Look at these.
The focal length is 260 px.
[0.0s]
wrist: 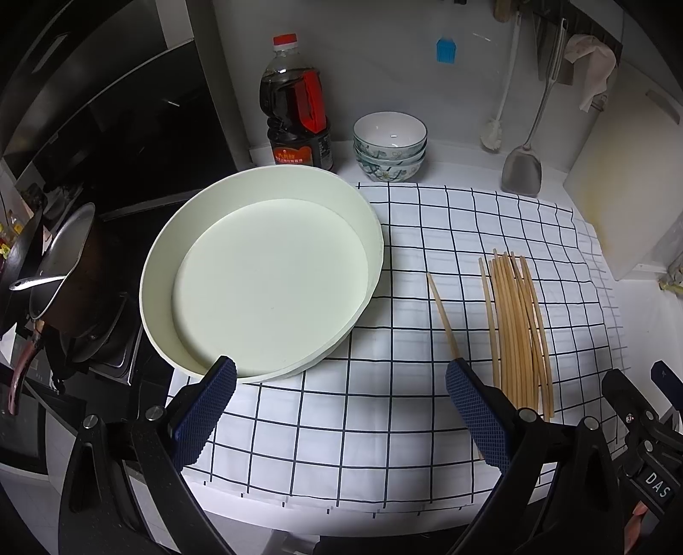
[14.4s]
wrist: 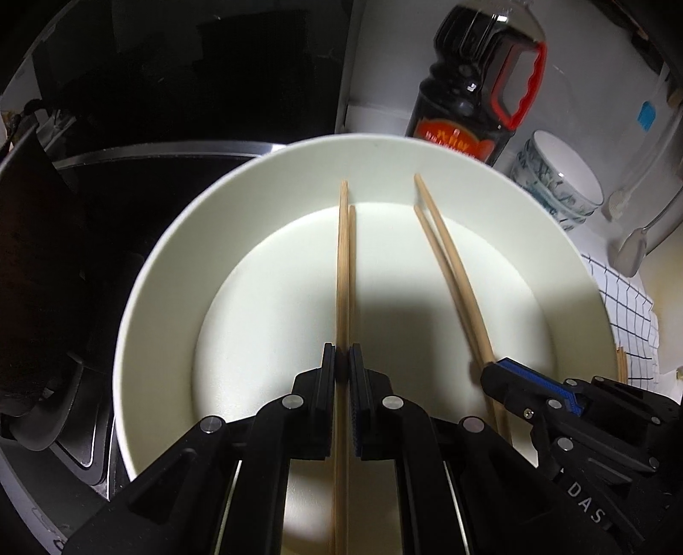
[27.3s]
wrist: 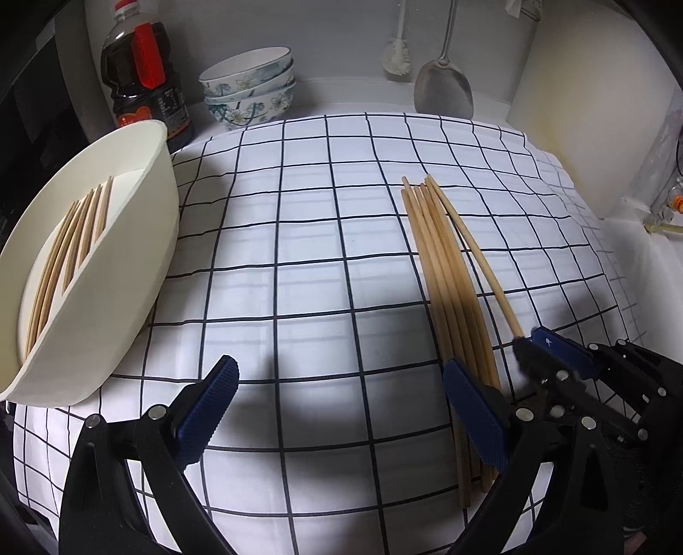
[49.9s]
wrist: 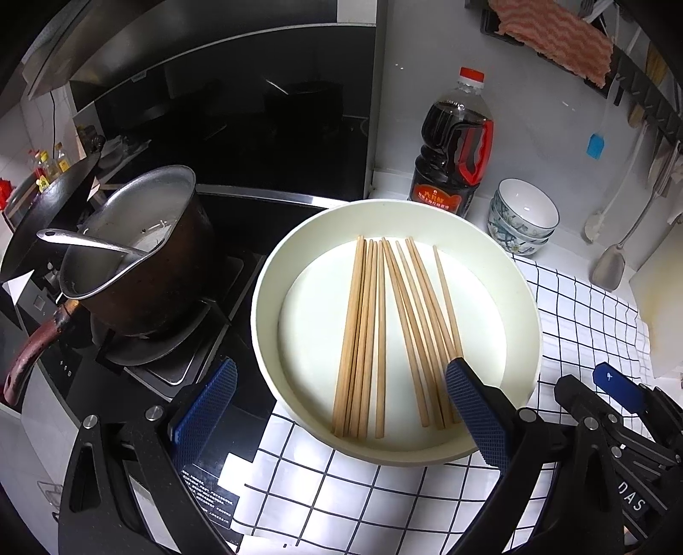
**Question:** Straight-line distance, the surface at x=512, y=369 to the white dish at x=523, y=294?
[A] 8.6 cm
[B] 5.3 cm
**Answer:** [A] 8.6 cm

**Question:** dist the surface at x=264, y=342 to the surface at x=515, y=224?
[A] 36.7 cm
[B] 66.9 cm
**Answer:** [A] 36.7 cm

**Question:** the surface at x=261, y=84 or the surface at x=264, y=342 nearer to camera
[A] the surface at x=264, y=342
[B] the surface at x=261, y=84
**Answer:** [A] the surface at x=264, y=342

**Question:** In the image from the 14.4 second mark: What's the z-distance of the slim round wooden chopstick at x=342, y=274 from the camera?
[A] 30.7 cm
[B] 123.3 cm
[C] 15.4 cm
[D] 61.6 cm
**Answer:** [C] 15.4 cm

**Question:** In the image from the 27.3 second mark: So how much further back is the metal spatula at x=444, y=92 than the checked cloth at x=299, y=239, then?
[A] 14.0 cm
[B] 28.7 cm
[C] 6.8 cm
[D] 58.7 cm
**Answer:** [C] 6.8 cm

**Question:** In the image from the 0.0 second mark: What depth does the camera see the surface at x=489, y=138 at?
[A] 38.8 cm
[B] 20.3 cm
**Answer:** [A] 38.8 cm

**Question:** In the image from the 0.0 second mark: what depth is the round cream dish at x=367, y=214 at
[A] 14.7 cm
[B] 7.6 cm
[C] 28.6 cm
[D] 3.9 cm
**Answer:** [C] 28.6 cm

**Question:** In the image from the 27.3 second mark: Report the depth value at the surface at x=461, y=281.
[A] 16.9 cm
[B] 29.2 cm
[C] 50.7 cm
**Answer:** [A] 16.9 cm

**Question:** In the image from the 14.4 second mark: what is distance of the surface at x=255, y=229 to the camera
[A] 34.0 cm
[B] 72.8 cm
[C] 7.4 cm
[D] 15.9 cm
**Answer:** [D] 15.9 cm

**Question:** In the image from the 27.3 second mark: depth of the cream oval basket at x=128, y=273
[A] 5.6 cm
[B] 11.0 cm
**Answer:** [B] 11.0 cm

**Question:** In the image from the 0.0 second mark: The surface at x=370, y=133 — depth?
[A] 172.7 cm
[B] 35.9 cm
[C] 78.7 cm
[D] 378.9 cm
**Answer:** [B] 35.9 cm

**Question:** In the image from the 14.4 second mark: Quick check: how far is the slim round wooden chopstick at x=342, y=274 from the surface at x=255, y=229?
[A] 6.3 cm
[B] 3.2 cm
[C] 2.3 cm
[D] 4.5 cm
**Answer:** [A] 6.3 cm

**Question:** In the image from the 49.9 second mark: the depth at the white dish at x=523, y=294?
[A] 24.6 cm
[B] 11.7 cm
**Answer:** [A] 24.6 cm

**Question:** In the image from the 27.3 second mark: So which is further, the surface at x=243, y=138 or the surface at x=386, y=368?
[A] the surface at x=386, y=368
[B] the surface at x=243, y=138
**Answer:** [B] the surface at x=243, y=138

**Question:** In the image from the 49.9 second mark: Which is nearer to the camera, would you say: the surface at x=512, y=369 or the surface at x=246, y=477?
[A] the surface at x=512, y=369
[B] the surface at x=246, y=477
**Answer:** [B] the surface at x=246, y=477

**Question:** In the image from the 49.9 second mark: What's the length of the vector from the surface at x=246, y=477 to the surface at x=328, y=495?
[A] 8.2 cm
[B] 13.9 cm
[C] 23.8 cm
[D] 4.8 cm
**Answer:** [A] 8.2 cm

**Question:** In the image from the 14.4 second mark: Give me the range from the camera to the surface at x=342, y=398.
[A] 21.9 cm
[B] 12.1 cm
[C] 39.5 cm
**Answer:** [B] 12.1 cm

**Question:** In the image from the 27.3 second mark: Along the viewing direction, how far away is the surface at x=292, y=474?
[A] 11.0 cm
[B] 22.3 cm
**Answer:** [A] 11.0 cm

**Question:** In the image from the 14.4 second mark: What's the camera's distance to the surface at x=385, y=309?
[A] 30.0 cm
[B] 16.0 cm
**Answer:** [B] 16.0 cm

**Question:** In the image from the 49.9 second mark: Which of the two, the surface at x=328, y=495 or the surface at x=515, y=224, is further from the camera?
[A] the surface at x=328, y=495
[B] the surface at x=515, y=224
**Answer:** [B] the surface at x=515, y=224

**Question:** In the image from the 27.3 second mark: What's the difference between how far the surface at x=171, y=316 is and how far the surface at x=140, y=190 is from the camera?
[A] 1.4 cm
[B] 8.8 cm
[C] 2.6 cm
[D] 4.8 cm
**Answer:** [D] 4.8 cm

